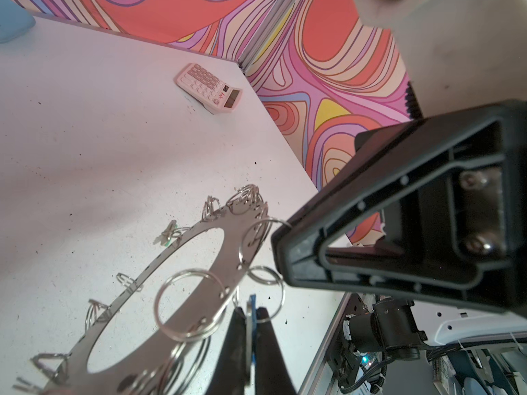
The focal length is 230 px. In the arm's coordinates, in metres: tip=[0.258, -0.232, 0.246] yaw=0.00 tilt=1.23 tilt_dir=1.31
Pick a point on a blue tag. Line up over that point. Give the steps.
Blue tag: pixel (250, 305)
Spot straight below the gripper: (110, 367)
Gap right in the image ≈ -0.001 m
Gap up in the image ≈ 0.006 m
Image right, in the arm's axes = (cos(yaw), sin(yaw)) = (cos(0.00), sin(0.00)) = (1.000, 0.000)
Image up, in the arm's axes = (-sin(yaw), cos(yaw)) = (0.000, 1.000)
Move = gap right × image right + gap up × image up = -0.001 × (1.000, 0.000) + 0.006 × (0.000, 1.000) = (-0.001, 0.006) m
New position = tip + move = (0.258, -0.232) + (-0.001, 0.006) = (0.257, -0.226) m
Distance to move = √((-0.001)² + 0.006²) = 0.006 m
Lined up to begin with (within 0.02 m)? 0.006 < 0.02, so yes
